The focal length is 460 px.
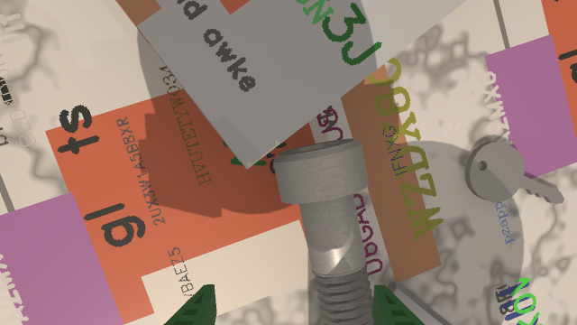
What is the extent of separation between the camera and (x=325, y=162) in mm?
143

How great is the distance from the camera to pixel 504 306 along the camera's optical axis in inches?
7.60

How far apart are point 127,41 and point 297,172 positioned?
76 millimetres

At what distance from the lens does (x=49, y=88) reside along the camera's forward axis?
15.6cm

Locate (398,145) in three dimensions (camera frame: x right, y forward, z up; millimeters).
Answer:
(43, 179, 7)

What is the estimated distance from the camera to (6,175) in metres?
0.16

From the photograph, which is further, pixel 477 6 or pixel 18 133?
pixel 477 6

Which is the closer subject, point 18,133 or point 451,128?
point 18,133

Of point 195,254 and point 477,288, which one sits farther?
point 477,288

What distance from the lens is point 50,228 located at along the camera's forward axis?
159mm

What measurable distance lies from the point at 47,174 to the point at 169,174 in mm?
41

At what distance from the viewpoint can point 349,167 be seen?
5.73 inches

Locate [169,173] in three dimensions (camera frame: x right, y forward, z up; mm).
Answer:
(-43, 165, -4)

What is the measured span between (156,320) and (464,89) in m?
0.15

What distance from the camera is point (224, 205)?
169mm

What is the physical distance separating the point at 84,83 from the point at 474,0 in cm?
15.1

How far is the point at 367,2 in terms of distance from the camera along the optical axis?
0.14 meters
